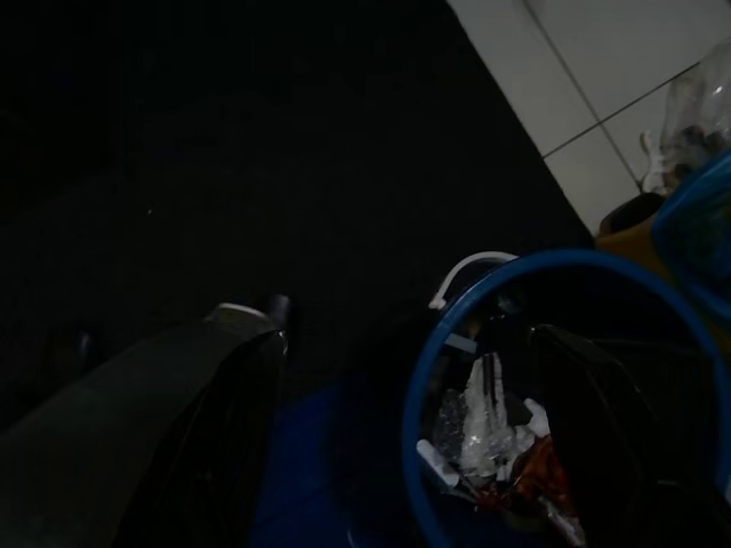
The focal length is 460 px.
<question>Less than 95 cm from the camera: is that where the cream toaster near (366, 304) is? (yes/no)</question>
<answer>not in this picture</answer>
